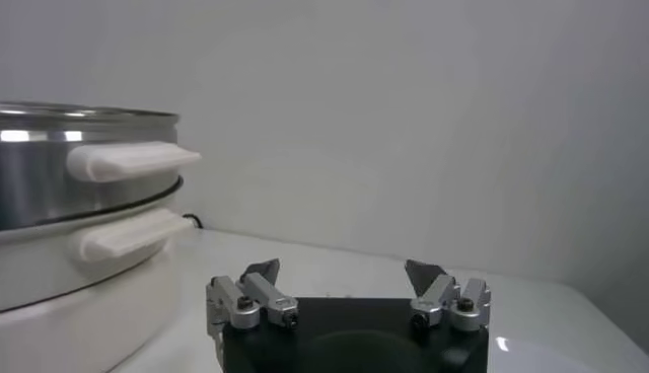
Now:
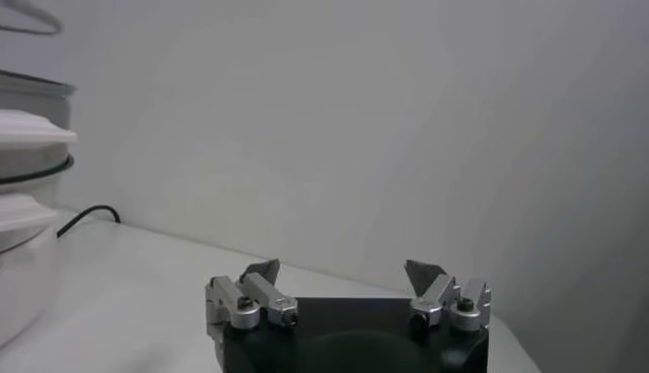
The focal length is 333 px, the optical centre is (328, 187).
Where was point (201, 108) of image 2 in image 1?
[264, 118]
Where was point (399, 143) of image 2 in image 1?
[454, 128]
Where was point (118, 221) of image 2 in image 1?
[200, 227]
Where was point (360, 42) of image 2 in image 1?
[408, 37]
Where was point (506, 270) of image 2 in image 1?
[574, 241]
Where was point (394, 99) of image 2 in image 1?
[446, 87]
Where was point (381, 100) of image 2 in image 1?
[433, 90]
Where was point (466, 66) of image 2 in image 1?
[516, 46]
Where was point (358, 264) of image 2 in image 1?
[424, 247]
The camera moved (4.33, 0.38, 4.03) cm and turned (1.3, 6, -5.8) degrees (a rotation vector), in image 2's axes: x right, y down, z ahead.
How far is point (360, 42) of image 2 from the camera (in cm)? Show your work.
Same point in image 1: (408, 37)
Lens distortion: small
Without the rotation = (408, 37) rotated by (-1.3, -6, 5.8) degrees = (385, 56)
Parallax in x = 385 - 360 = 25 px
Pixels from centre = 385 - 328 = 57 px
Depth = (focal length * move right - pixels from centre * move ahead) / parallax = (333 * 4.33 - 57 * 4.03) / 25 = (1441.89 - 229.71) / 25 = 1212.18 / 25 = 48.5 cm
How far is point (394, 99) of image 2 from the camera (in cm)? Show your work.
Same point in image 1: (446, 87)
Lens distortion: small
Without the rotation = (446, 87) rotated by (-1.3, -6, 5.8) degrees = (416, 108)
Parallax in x = 416 - 394 = 22 px
Pixels from centre = 416 - 328 = 88 px
Depth = (focal length * move right - pixels from centre * move ahead) / parallax = (333 * 4.33 - 88 * 4.03) / 22 = (1441.89 - 354.64) / 22 = 1087.25 / 22 = 49.4 cm
